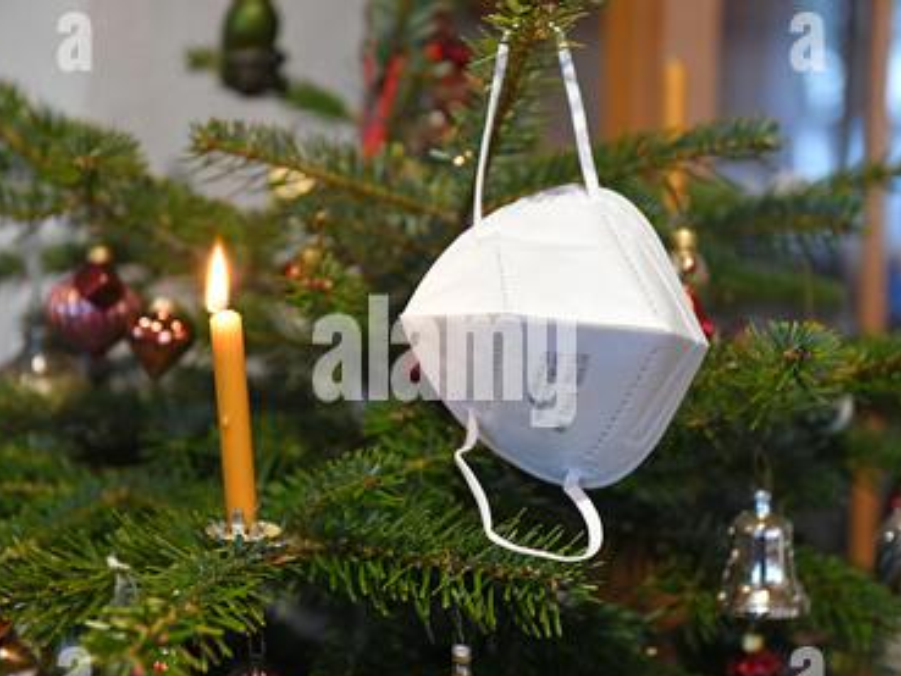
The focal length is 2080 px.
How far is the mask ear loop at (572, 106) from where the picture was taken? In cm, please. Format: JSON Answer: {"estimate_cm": 100.9}
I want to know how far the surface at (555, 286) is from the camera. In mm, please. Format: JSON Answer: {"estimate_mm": 962}
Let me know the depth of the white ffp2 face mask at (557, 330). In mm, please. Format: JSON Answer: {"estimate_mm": 960}
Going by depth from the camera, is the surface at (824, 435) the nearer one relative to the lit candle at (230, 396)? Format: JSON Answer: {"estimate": false}
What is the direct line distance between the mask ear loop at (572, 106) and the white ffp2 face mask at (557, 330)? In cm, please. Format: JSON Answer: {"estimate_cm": 12.1}
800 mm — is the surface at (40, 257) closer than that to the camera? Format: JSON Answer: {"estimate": false}
